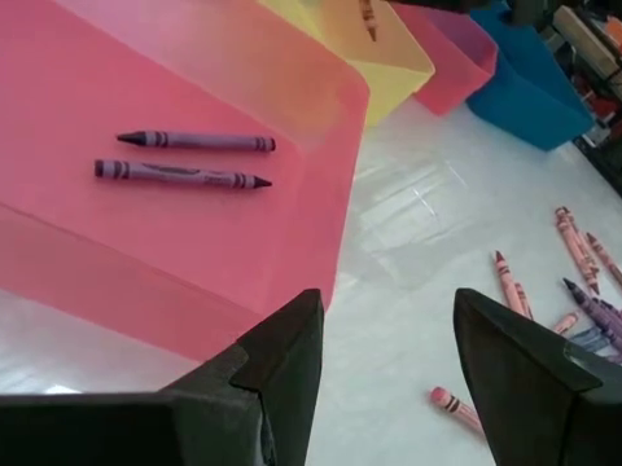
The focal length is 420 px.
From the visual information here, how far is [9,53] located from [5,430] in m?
0.259

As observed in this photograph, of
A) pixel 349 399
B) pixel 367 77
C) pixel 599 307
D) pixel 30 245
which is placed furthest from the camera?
pixel 599 307

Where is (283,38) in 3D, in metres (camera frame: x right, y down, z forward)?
(-0.016, -0.119, 0.258)

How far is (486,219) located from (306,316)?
32.7 centimetres

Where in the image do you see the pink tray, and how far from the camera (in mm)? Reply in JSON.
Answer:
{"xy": [47, 78], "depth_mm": 236}

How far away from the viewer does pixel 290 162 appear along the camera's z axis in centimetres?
28.8

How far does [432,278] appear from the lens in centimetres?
29.5

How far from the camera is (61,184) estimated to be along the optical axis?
0.208 m

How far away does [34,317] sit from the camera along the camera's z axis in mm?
174

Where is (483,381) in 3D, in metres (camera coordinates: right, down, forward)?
(0.036, 0.031, 0.083)

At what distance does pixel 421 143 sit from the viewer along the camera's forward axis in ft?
1.274

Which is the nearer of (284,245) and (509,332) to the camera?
(509,332)

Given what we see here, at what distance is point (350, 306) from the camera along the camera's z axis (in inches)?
9.80

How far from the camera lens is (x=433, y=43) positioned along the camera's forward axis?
16.30 inches

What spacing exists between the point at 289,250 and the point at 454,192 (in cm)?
20.5

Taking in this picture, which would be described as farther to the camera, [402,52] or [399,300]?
[402,52]

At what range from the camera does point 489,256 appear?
0.341 meters

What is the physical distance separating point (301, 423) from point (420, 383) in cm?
18.1
